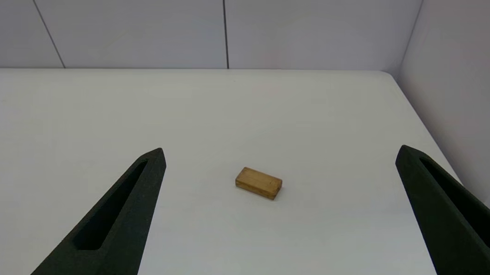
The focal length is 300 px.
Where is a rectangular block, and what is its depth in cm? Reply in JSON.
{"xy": [258, 182], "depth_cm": 43.6}
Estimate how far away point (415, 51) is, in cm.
68.1
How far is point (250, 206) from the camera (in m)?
0.422
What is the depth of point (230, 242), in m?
0.379
